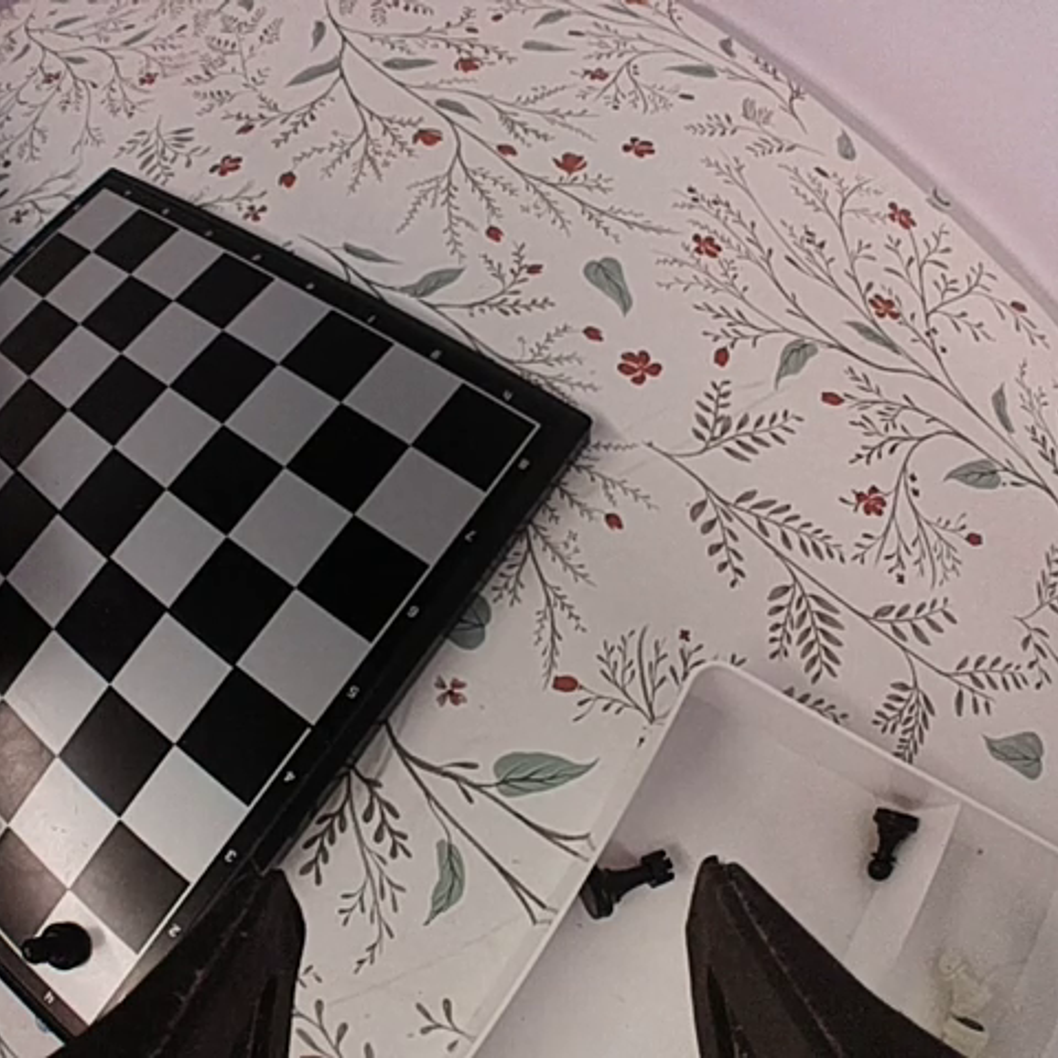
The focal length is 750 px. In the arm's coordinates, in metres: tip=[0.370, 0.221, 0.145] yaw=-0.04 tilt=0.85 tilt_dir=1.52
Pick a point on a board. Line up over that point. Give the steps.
Board: at (175, 508)
Where the gripper would land: (481, 867)
Offset right in the picture ≈ -0.106 m
Offset up in the picture ≈ 0.117 m
Picture right, in the arm's axes = (cos(yaw), sin(yaw)) = (cos(-0.04), sin(-0.04)) = (0.999, -0.040)
Picture up, in the arm's axes = (-sin(yaw), cos(yaw)) = (0.040, 0.999)
Move = offset right * picture right + offset up * picture up = -0.106 * (0.999, -0.040) + 0.117 * (0.040, 0.999) = (-0.101, 0.121) m
New position = tip + move = (0.370, 0.221) + (-0.101, 0.121) = (0.269, 0.342) m
Length of the move = sqrt((-0.101)^2 + 0.121^2) = 0.158 m
Lined up already (within 0.02 m)? 0.158 >= 0.02, so no
